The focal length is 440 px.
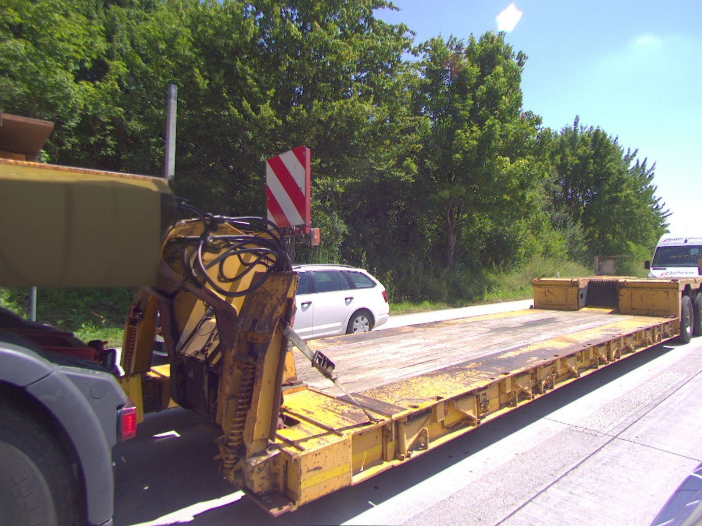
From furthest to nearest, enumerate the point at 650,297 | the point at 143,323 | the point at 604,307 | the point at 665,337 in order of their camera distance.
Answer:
the point at 604,307
the point at 650,297
the point at 665,337
the point at 143,323

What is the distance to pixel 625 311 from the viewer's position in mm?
8515

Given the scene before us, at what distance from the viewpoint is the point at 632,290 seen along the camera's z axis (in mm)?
8436

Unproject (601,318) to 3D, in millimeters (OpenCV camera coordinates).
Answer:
(4202, 898, 7302)

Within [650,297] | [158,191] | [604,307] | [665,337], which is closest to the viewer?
[158,191]

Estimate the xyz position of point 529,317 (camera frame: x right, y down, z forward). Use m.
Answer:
(3.07, 0.90, 7.51)

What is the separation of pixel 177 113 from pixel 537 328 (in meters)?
5.54

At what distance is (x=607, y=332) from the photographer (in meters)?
5.74

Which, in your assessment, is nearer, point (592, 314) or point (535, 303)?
point (592, 314)

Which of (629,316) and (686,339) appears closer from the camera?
(629,316)

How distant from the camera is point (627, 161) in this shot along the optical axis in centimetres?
3975

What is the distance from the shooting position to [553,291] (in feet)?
31.3

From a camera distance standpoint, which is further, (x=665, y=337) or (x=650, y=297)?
(x=650, y=297)

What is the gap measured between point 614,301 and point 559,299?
1041 millimetres

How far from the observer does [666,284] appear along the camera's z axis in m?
8.01

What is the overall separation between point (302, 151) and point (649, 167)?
46966 millimetres

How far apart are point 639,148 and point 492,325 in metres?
42.5

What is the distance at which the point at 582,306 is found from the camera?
9150 millimetres

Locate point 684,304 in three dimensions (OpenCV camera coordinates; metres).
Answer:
(6.05, 0.72, 7.87)

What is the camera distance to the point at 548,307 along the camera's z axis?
30.5 ft

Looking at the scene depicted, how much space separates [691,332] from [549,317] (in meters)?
2.98

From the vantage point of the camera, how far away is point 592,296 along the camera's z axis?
9356mm

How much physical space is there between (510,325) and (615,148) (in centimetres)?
3478
